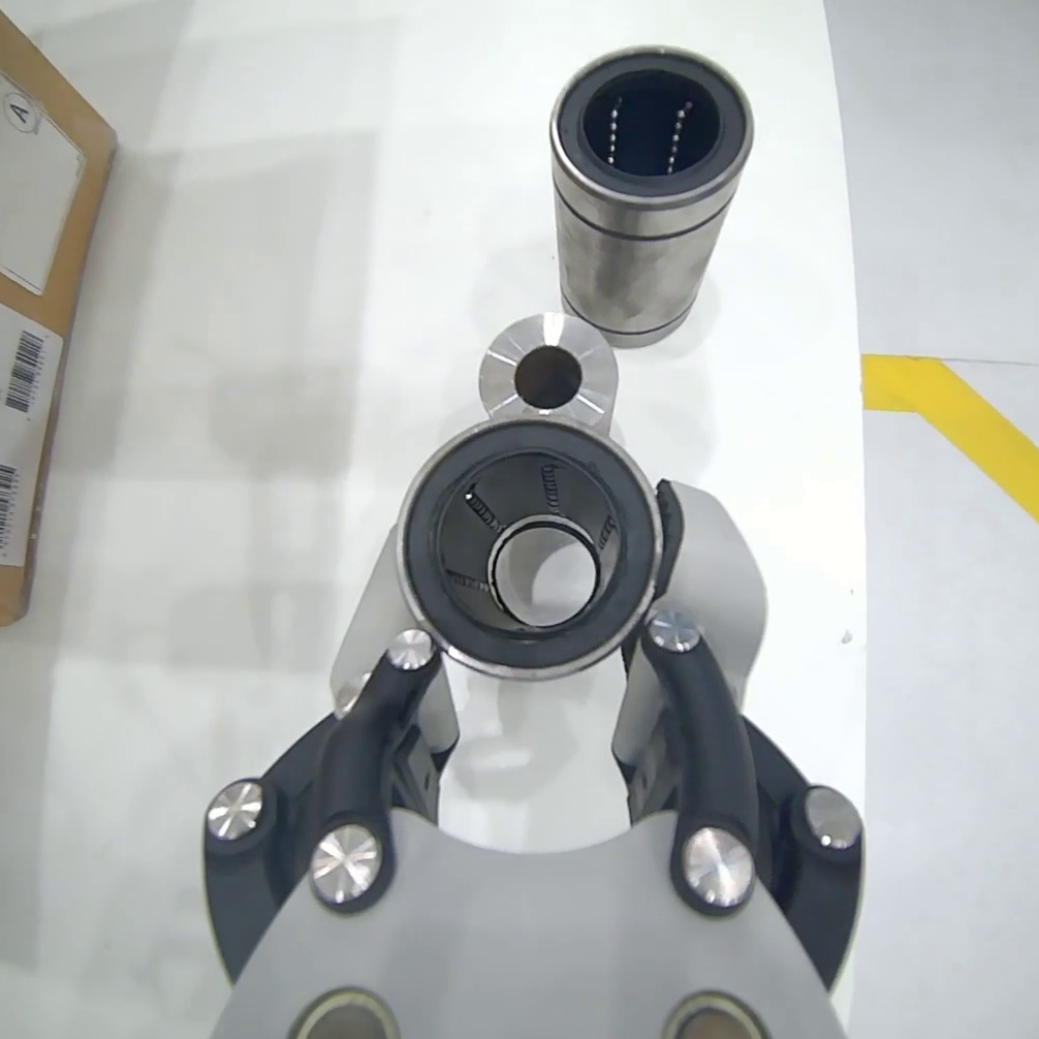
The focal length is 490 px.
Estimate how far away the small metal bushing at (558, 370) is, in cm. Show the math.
Actual size: about 3.7 cm
Edges: (482, 360), (617, 378)
Size in the image = sqrt((617 - 482)^2 + (378 - 360)^2) = 136 px
Distance = focal length * actual size / size in the image = 490 * 3.7 / 136 = 13.3 cm
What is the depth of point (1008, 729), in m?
0.670
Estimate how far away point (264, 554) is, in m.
0.186
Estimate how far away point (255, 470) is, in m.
0.190
